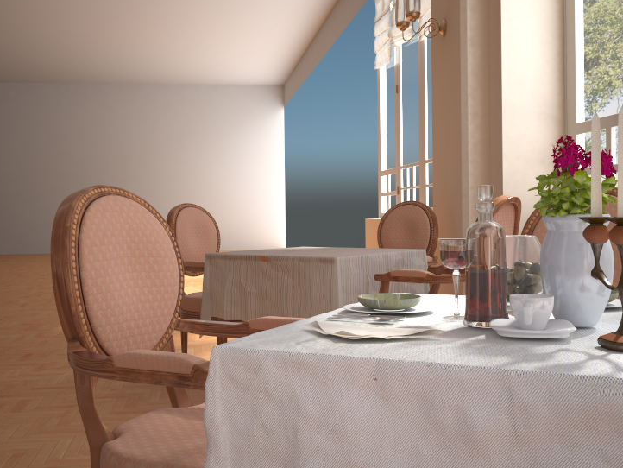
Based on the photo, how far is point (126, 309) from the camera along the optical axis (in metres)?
1.60

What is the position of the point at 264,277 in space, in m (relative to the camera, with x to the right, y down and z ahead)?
(-0.21, 0.20, 3.46)

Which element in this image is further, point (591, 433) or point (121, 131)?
point (121, 131)

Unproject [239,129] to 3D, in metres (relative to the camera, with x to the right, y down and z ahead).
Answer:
(-1.74, -2.51, 18.39)

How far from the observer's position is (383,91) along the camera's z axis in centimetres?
817

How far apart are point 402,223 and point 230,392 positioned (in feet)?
11.4

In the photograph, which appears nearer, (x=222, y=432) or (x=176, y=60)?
(x=222, y=432)

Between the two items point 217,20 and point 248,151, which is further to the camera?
point 248,151

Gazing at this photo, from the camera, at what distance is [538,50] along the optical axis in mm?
4104

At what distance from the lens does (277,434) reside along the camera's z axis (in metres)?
1.03

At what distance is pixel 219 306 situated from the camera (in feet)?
11.9

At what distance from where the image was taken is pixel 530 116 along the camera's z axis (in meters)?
4.11

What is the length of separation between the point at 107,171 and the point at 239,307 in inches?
598

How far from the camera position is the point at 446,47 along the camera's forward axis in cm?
450

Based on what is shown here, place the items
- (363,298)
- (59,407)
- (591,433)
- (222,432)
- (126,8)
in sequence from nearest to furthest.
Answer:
(591,433), (222,432), (363,298), (59,407), (126,8)

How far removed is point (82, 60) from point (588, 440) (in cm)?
1566

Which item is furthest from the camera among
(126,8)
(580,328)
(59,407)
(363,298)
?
(126,8)

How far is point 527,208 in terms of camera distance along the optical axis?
4.12 metres

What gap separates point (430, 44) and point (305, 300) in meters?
3.84

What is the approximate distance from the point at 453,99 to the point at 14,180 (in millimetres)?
15372

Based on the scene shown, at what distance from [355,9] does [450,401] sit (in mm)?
9552

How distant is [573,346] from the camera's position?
1.05m

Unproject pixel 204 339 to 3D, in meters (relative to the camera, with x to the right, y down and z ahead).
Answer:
(-0.74, 0.73, 5.29)
